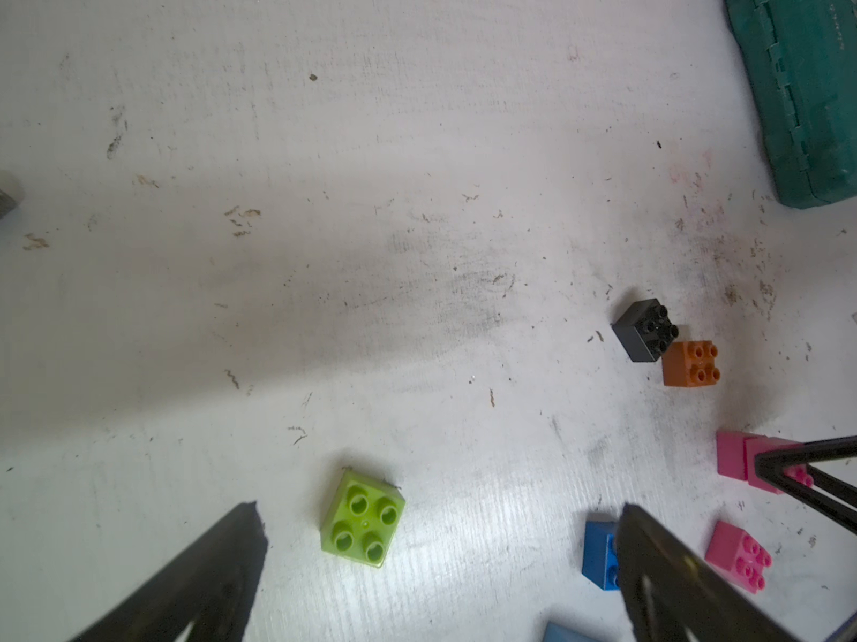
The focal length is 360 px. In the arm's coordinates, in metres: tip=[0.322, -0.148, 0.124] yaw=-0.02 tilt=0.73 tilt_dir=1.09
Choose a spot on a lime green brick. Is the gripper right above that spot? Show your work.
Lime green brick: pixel (364, 519)
Where the gripper would land: (364, 451)
Offset right in the image ≈ -0.003 m
Offset up in the image ≈ -0.026 m
Image right, in the arm's axes = (cos(yaw), sin(yaw)) = (cos(-0.02), sin(-0.02)) = (1.000, -0.020)
Image up, in the arm's axes = (-sin(yaw), cos(yaw)) = (0.020, 1.000)
Move = offset right × image right + offset up × image up = -0.003 × (1.000, -0.020) + (-0.026) × (0.020, 1.000) = (-0.004, -0.026) m
Goal = tip + move = (0.322, -0.148) + (-0.004, -0.026) = (0.318, -0.174) m
Length of the move = √((-0.004)² + (-0.026)²) = 0.026 m
Lined up (within 0.02 m)? 0.026 ≥ 0.02, so no
